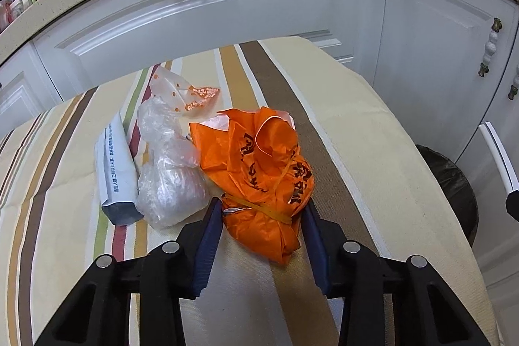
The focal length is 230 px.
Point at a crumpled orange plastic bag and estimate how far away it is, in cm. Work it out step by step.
Pixel: (262, 175)
Edges: (234, 108), (290, 261)
Size in pixels = sqrt((290 - 234)**2 + (261 - 108)**2) = 163 px
Real size ~ 8.4 cm
Distance = focal length * real size / size in pixels = 230 * 8.4 / 163 = 11.9 cm
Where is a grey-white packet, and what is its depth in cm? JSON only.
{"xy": [116, 175], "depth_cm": 14.5}
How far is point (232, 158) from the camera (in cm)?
11.1
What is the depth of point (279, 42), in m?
0.320
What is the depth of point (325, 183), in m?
0.148
